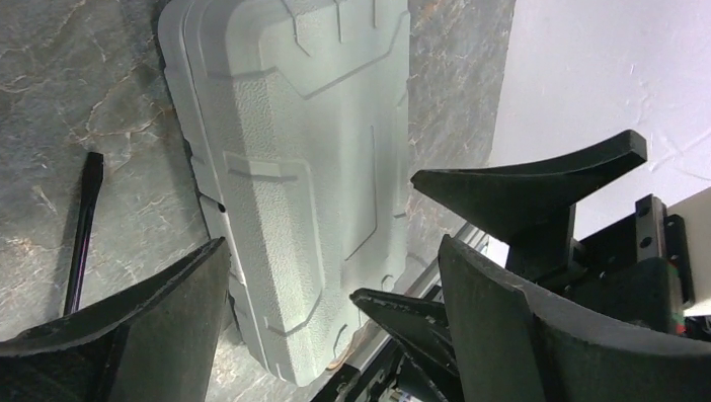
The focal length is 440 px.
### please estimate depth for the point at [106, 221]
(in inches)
approximately 6.3 inches

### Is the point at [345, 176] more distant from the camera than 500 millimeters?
no

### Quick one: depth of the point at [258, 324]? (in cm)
approximately 21.3 centimeters

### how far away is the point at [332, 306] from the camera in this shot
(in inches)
approximately 8.9 inches

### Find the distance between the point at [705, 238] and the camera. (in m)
approximately 0.182 meters

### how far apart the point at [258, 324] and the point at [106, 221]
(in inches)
approximately 3.5 inches

